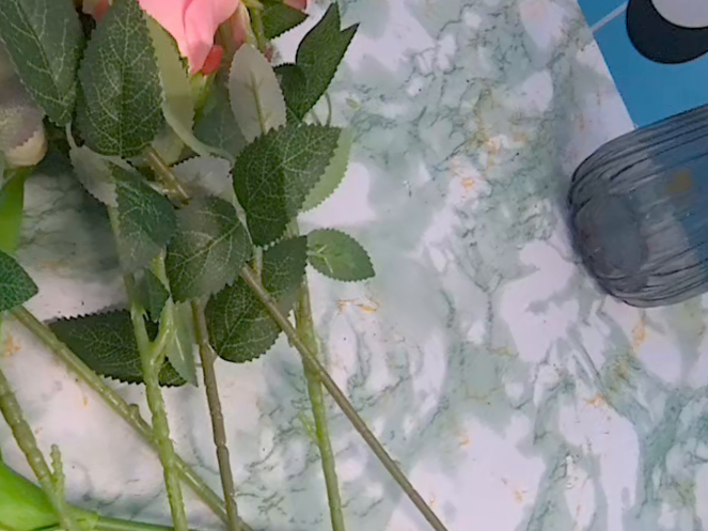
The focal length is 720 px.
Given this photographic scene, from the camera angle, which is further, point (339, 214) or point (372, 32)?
point (372, 32)

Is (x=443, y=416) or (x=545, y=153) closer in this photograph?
(x=443, y=416)

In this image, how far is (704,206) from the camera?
0.472 metres

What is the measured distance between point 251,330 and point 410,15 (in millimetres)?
269

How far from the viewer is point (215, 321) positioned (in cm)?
27.9

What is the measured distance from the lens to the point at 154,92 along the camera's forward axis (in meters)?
0.227

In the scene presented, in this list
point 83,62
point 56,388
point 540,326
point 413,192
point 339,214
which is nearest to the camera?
point 83,62

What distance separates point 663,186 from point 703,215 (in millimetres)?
25

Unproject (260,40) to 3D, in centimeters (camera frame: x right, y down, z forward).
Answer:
(-4.3, -8.9, 31.6)

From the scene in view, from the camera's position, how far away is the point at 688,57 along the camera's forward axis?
2.257ft

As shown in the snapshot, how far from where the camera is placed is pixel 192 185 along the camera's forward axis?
24.9 centimetres

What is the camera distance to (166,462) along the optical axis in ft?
0.822

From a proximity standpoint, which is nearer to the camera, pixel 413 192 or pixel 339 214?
pixel 339 214

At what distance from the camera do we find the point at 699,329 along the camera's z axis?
1.940ft

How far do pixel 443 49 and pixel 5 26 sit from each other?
1.119 feet

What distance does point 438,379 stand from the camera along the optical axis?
1.270 feet

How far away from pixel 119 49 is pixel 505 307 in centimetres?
28.7

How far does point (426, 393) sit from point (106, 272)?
178mm

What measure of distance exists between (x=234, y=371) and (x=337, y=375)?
58mm

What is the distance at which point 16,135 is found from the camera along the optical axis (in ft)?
0.731

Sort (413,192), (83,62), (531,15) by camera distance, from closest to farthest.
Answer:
(83,62), (413,192), (531,15)

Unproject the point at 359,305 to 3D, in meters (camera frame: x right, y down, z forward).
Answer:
(0.000, 0.019, 0.366)

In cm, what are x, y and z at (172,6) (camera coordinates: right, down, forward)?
(-7.0, -9.1, 27.4)
